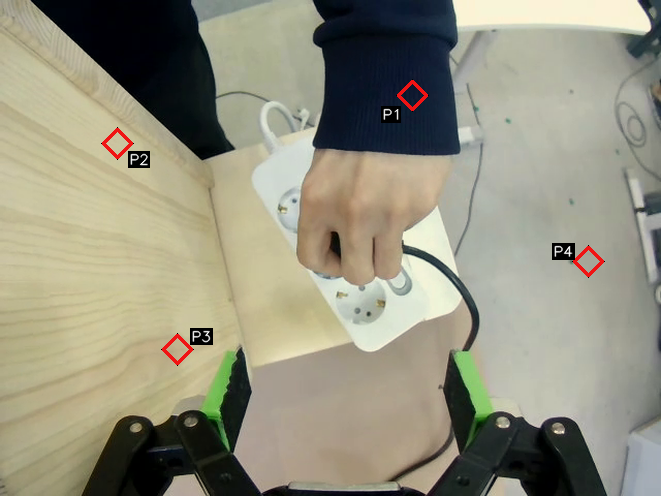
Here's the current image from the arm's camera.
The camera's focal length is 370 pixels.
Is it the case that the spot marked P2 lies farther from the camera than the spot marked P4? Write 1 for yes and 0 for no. 0
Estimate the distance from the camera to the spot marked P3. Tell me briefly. Roughly 7 inches from the viewpoint.
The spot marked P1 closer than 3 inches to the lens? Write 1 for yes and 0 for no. 0
